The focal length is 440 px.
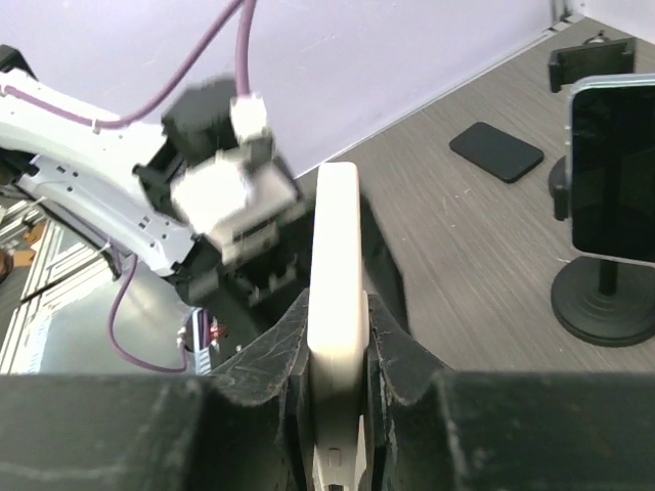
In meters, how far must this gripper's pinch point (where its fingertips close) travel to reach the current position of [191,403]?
0.115

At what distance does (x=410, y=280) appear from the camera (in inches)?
23.41

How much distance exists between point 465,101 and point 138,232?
1.895 ft

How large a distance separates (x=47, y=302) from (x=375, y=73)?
84.0 centimetres

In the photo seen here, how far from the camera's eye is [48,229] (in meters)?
1.224

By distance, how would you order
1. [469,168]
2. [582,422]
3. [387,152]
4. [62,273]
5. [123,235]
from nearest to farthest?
1. [582,422]
2. [123,235]
3. [469,168]
4. [387,152]
5. [62,273]

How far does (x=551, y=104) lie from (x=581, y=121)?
0.470m

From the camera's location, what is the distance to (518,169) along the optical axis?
2.027 ft

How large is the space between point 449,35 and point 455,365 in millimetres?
625

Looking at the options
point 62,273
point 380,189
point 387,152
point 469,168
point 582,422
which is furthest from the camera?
point 62,273

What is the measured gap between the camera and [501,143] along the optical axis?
663 mm

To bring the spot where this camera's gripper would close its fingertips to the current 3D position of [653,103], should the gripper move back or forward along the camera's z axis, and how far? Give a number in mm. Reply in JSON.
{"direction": "forward", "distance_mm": 94}

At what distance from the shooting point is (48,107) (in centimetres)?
40.4

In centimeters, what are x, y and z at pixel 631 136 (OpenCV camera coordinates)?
(18.9, -6.8, 26.3)

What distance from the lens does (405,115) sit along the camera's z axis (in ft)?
2.811

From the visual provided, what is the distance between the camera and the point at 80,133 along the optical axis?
398 millimetres

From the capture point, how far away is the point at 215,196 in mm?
244

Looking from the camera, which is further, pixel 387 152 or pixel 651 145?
pixel 387 152

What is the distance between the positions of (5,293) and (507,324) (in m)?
3.356

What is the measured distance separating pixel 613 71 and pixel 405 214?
0.331m

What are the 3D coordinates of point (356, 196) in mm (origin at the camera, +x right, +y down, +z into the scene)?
(8, -13, 121)

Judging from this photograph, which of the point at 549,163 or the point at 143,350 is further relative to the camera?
the point at 143,350

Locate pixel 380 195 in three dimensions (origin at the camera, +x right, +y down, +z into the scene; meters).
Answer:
(0.088, -0.082, 0.725)

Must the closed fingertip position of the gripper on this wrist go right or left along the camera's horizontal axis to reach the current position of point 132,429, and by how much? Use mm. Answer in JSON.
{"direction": "left", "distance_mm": 19}

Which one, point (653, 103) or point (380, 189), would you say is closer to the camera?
point (653, 103)

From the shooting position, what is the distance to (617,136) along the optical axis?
0.879 feet

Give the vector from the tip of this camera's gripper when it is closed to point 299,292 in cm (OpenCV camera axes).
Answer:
(-2.4, 1.6, 16.8)
